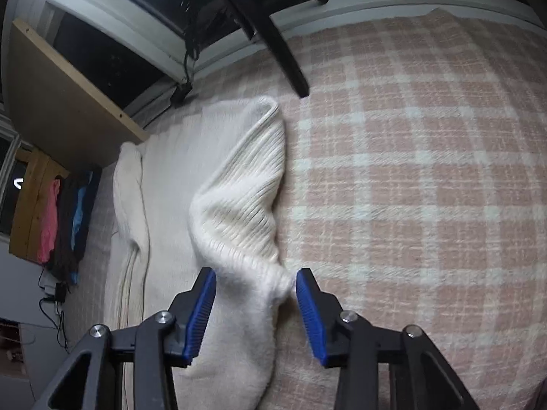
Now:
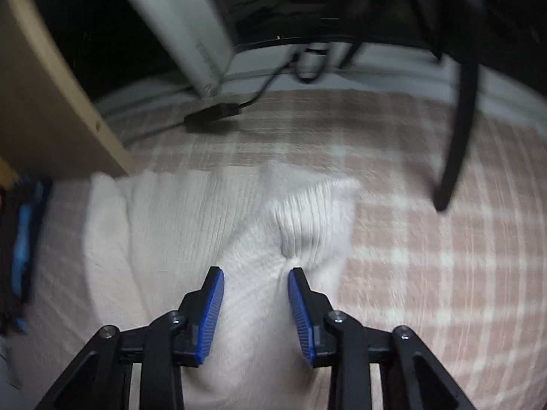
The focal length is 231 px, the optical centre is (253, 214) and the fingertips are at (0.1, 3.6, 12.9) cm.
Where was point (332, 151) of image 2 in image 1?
[239, 90]
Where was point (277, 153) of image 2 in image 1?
[212, 102]
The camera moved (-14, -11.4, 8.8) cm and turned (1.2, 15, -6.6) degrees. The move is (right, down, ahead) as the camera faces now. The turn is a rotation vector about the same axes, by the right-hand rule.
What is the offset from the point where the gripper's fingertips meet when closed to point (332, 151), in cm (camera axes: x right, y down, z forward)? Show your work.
Match in image 1: (239, 90)
Lens distortion: noticeable, but triangulation still works here
Without the rotation = (239, 90) rotated by (-1.2, -15, 6.6) degrees = (192, 87)
Parallax in x = 192 - 332 = -140 px
Pixels from centre = 192 - 253 = -61 px
Depth = (focal length × move right - pixels from centre × move ahead) / parallax = (231 × (-14) - (-61) × 8.8) / (-140) = (-3234 - (-536.8)) / (-140) = -2697.2 / (-140) = 19.3 cm
Right of the camera ≈ 7.0 cm
Down from the camera ≈ -5.6 cm
From the fingertips = (right, down, depth) - fingertips = (7.0, -5.6, 19.3) - (0.1, 3.6, 12.9) = (6.9, -9.2, 6.4) cm
Would the fingertips close on that exact spot? no
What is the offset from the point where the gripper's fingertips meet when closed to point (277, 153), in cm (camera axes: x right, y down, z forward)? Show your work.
Match in image 1: (212, 102)
Lens distortion: noticeable, but triangulation still works here
Without the rotation = (212, 102) rotated by (-1.2, -15, 6.6) degrees = (160, 92)
Parallax in x = 160 - 277 = -117 px
Pixels from centre = 160 - 253 = -93 px
Depth = (focal length × move right - pixels from centre × move ahead) / parallax = (231 × (-14) - (-93) × 8.8) / (-117) = (-3234 - (-818.4)) / (-117) = -2415.6 / (-117) = 20.6 cm
Right of the camera ≈ 2.2 cm
Down from the camera ≈ -5.6 cm
From the fingertips = (right, down, depth) - fingertips = (2.2, -5.6, 20.6) - (0.1, 3.6, 12.9) = (2.1, -9.2, 7.7) cm
Would the fingertips close on that exact spot? no
